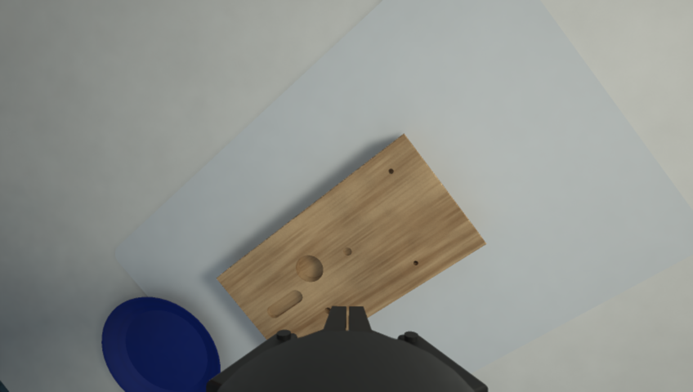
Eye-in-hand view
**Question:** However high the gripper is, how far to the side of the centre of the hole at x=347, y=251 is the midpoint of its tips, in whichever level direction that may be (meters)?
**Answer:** 0.032

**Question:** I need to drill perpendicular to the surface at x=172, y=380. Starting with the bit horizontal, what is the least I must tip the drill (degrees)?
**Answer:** 90

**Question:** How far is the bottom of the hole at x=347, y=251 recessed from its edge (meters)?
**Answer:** 0.003

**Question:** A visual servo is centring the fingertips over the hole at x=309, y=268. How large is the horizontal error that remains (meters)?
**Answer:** 0.069

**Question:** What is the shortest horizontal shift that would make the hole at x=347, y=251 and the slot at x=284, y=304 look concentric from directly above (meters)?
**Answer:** 0.079

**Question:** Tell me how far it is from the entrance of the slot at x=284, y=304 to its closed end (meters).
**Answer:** 0.005

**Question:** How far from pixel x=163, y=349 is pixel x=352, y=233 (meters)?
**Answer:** 0.265

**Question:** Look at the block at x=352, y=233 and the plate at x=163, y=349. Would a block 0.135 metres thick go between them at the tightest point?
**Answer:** no

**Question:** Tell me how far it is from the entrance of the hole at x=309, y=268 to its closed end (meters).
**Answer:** 0.010

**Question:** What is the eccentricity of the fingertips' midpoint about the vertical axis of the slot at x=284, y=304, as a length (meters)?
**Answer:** 0.111

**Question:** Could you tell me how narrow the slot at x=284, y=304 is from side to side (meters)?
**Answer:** 0.013

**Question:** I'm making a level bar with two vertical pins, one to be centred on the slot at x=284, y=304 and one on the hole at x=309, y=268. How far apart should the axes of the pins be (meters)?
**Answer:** 0.043

